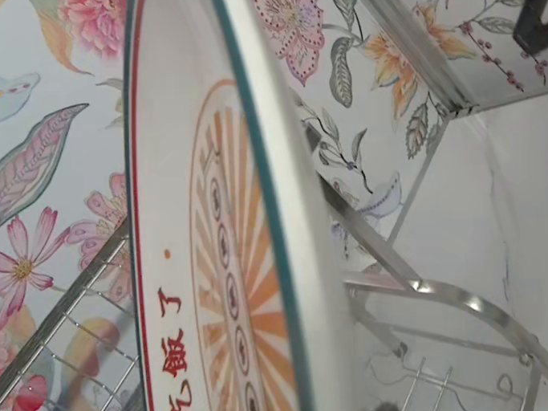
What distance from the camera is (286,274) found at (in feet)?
0.23

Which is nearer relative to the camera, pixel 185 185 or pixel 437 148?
pixel 185 185

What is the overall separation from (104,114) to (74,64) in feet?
0.20

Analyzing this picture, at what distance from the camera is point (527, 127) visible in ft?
2.30

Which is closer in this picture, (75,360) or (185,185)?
(185,185)

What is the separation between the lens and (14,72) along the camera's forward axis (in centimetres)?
61.6

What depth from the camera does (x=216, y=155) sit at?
16.8cm

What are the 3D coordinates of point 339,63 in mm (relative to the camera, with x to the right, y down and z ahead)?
(107, -211, 827)

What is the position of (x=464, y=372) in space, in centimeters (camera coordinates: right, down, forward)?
(19.8, 15.7, 55.4)

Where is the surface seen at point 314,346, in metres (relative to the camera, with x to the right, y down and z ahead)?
(0.006, 0.016, 0.069)

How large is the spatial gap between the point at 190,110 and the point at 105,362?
1.731 ft

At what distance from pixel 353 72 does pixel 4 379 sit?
0.59 meters

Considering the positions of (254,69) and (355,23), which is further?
(355,23)

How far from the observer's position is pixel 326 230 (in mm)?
71

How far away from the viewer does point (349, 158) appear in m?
0.83

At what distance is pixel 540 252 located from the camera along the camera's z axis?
1.845 ft

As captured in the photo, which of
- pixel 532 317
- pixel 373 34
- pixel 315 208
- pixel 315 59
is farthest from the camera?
pixel 373 34

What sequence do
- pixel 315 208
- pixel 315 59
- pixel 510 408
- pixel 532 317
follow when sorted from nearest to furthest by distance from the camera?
pixel 315 208, pixel 510 408, pixel 532 317, pixel 315 59

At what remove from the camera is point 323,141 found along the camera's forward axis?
810mm

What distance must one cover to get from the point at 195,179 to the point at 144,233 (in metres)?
0.06

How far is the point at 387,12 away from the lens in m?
0.83

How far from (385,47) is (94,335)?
0.58m

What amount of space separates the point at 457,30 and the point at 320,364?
0.85 meters
